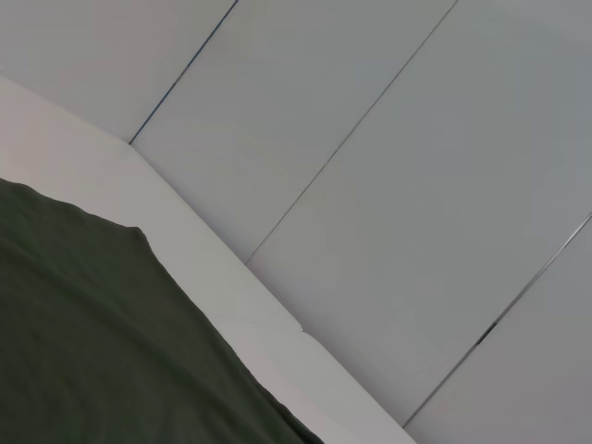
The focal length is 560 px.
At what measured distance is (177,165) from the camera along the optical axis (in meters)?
1.147

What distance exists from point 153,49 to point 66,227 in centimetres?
62.5

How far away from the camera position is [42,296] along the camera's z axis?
17.12 inches

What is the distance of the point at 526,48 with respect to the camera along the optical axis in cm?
90.9

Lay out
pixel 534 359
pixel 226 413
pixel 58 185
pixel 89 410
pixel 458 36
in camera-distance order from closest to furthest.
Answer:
pixel 89 410 < pixel 226 413 < pixel 58 185 < pixel 534 359 < pixel 458 36

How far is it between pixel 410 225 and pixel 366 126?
199 mm

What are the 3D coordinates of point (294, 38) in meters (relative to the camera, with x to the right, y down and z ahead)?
(0.009, -0.362, 1.090)

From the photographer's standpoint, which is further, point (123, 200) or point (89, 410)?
point (123, 200)

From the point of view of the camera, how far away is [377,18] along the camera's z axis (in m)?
1.026

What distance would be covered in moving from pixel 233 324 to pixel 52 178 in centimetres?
28.3

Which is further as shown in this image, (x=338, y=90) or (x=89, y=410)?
(x=338, y=90)

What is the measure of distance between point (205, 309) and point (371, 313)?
34.5cm

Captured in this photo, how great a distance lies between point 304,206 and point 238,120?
0.769 ft

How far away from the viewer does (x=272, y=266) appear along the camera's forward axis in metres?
1.017

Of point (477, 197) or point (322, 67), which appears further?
point (322, 67)

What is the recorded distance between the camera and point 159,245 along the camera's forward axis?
2.482 feet

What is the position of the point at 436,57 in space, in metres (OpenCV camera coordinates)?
(0.249, -0.288, 0.970)

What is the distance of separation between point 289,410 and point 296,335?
0.963 ft

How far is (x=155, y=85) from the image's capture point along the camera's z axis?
115.1cm

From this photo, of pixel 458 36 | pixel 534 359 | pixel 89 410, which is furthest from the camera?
pixel 458 36

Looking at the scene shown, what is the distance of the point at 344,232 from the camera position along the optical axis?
0.973 m

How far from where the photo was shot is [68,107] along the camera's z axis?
1054 millimetres

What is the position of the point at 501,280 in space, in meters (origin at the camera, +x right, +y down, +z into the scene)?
(0.316, 0.082, 0.847)
